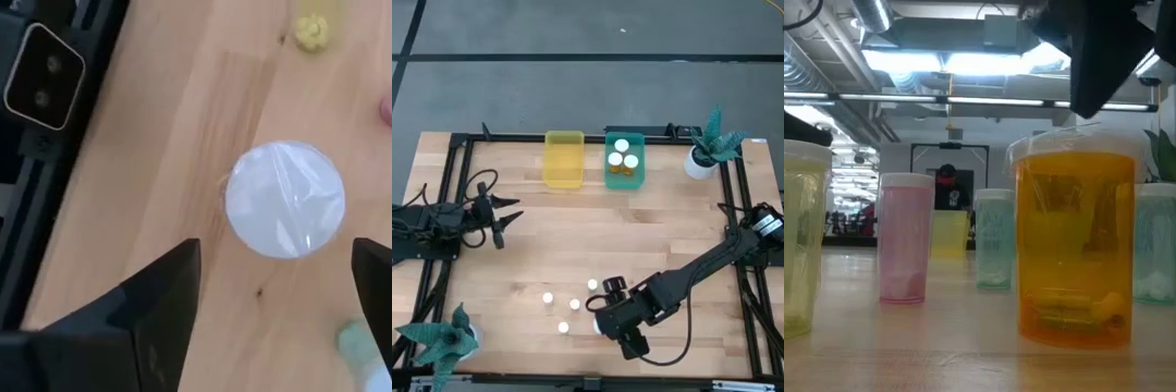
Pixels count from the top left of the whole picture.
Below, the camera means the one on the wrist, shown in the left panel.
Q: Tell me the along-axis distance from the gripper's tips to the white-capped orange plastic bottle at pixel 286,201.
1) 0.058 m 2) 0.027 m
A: 2)
